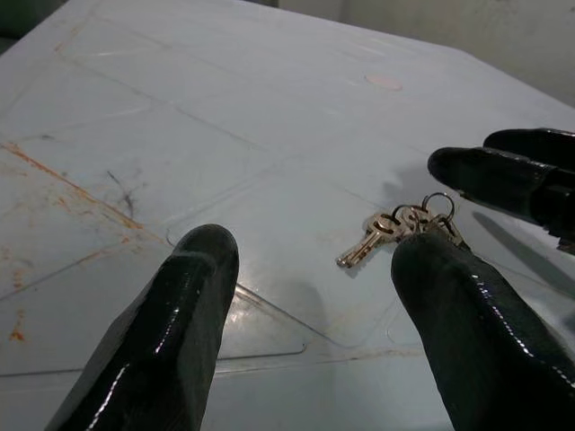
At what distance from the camera does point <99, 94> appear in inches? Answer: 10.1
From this vantage point, how far off is point <4, 233> in inches? Answer: 5.6
Okay, point <199, 68> versus point <66, 148>: which one's closer to the camera? Answer: point <66, 148>
At what distance from the camera does point <177, 320> appear in inches? Answer: 2.5
What's the depth of point <514, 213> in this frame in inches? Answer: 7.1
Next, the distance between point <514, 213> and point <66, 148>. Give it in inches. Answer: 9.2
